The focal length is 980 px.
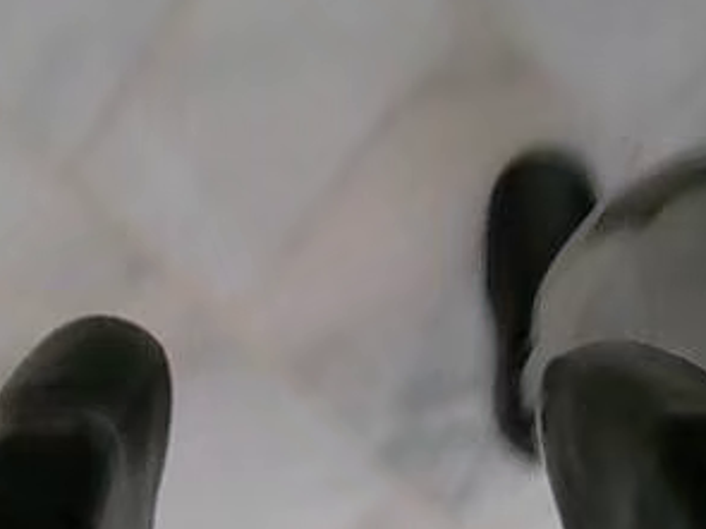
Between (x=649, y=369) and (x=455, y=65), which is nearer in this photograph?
(x=649, y=369)

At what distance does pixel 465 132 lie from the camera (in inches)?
24.05

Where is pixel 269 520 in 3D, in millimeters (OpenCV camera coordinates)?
(-57, 174, 650)

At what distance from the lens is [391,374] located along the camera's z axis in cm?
63.2

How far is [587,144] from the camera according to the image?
61.0 cm

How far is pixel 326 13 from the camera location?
605mm

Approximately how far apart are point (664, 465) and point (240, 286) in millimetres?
564

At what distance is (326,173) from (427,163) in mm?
62

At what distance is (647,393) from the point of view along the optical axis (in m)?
0.085

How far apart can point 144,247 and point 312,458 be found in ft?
0.581

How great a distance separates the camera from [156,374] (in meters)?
0.098

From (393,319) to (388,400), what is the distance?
0.054 m

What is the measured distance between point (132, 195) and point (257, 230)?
0.274 feet

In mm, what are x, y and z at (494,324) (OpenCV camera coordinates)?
(89, 39, 625)

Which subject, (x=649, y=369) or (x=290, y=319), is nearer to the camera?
(x=649, y=369)

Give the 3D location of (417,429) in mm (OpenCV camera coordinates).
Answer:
(42, 108, 637)

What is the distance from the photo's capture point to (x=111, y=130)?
24.42 inches

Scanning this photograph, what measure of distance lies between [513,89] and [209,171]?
0.194 meters

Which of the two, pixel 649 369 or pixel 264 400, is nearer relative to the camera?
pixel 649 369

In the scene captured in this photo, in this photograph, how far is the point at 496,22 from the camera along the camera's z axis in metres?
0.601

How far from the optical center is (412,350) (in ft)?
2.065
